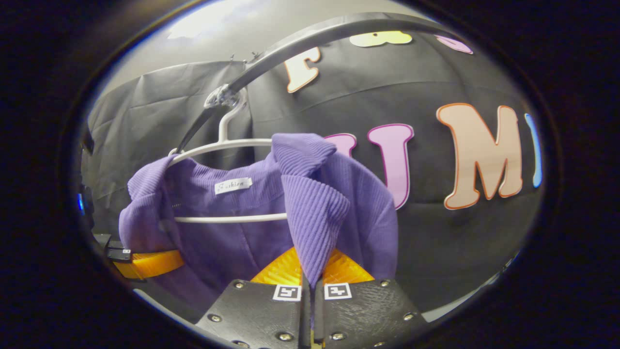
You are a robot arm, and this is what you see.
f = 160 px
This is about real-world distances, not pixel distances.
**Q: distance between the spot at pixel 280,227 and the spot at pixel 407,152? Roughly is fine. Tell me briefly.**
I'd say 14 in.

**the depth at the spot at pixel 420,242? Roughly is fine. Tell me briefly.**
The spot at pixel 420,242 sits about 14 in away.

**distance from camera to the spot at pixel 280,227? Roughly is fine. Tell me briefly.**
It's about 7 in away.

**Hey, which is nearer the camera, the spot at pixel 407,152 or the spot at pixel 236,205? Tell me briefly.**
The spot at pixel 236,205 is nearer.

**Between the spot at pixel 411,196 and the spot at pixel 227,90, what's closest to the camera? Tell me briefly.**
The spot at pixel 227,90 is closer.

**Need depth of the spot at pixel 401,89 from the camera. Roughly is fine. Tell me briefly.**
It's about 12 in away.

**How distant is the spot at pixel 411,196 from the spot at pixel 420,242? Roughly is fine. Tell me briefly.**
7 in

